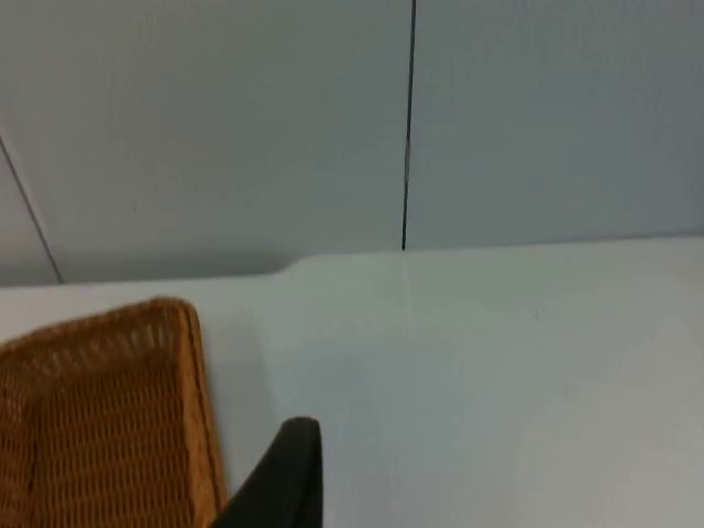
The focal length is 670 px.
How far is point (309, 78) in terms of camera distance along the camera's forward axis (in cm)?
61.4

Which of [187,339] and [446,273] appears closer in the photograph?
[187,339]

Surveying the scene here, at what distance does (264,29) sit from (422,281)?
0.305m

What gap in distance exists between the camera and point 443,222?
0.744 m

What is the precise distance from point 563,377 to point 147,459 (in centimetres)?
38.0

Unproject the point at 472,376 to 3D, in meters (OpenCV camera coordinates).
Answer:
(0.115, 0.088, 0.634)

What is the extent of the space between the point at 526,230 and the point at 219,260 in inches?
13.78

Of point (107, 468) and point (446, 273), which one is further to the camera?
point (446, 273)

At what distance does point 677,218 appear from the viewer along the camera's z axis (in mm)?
756

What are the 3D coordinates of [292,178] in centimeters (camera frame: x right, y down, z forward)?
(-6.1, -10.8, 69.1)

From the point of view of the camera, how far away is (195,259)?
0.765m

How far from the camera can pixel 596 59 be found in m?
0.616

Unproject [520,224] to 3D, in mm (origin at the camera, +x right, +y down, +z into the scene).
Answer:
(190, -65, 752)

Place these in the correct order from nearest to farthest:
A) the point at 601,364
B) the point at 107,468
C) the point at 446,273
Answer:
the point at 107,468
the point at 601,364
the point at 446,273

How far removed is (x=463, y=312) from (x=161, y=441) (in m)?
0.321

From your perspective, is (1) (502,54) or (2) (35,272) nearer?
(1) (502,54)

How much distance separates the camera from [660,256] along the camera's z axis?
749 millimetres

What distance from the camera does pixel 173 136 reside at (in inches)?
25.58

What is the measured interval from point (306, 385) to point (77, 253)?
12.42 inches

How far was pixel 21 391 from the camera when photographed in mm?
603

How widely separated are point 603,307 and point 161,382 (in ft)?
1.464

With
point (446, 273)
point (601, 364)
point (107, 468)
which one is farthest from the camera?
point (446, 273)

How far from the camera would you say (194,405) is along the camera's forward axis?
1.806 ft
